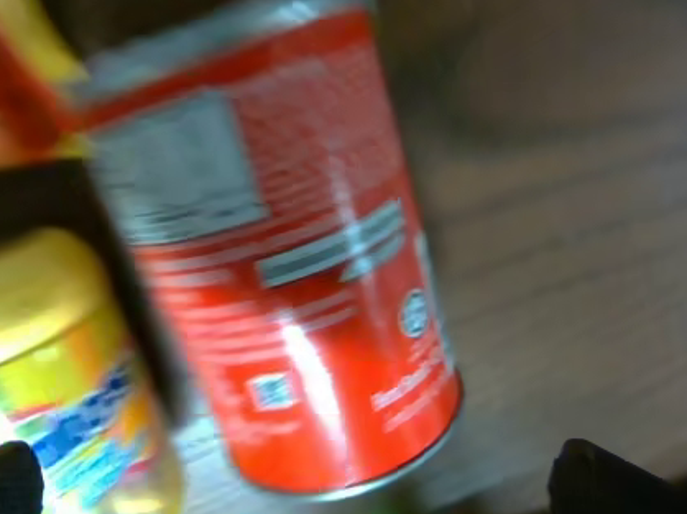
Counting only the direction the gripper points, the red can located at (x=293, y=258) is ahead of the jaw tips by 2.3 centimeters.
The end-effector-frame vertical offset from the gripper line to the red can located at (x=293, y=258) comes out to 3.4 centimeters up.
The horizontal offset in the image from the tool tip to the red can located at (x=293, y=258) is 0.1 centimeters right.
